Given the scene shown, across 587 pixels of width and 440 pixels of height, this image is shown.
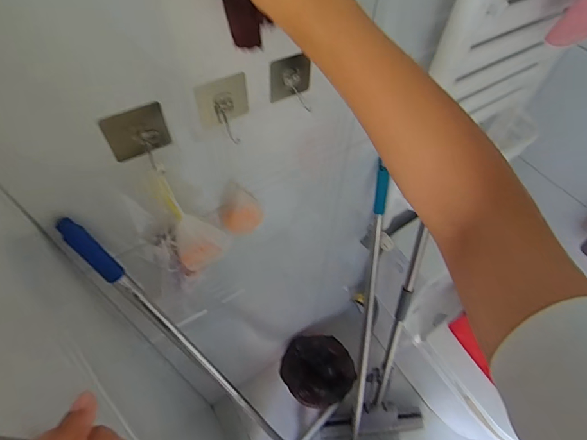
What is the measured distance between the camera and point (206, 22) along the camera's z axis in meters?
0.384

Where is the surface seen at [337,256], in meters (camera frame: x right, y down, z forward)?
(0.191, 0.153, 1.585)

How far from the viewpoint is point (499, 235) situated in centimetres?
26.7

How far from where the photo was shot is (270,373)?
5.055 ft

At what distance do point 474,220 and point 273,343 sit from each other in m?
1.411

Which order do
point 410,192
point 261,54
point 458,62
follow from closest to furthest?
point 410,192 < point 261,54 < point 458,62

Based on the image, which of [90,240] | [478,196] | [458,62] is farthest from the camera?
[458,62]

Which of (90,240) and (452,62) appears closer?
(90,240)

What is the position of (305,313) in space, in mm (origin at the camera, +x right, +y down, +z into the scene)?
(55, 401, 1623)

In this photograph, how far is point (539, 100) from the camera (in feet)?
4.345

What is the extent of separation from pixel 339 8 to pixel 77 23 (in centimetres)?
25.4

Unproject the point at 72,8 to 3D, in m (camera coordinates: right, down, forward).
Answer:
(-0.202, -0.196, 0.341)

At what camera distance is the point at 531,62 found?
81.3 centimetres

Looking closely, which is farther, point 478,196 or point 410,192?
point 410,192

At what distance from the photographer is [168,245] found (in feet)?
1.835

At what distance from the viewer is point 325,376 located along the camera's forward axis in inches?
54.88

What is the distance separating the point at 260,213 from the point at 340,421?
3.674 feet

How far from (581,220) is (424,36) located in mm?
1009

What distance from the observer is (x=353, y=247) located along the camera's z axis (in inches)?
60.84

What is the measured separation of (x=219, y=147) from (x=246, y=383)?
1.232 metres

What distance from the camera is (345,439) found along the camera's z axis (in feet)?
4.648

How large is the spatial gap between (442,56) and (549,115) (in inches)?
41.04

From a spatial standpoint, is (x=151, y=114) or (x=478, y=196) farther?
(x=151, y=114)
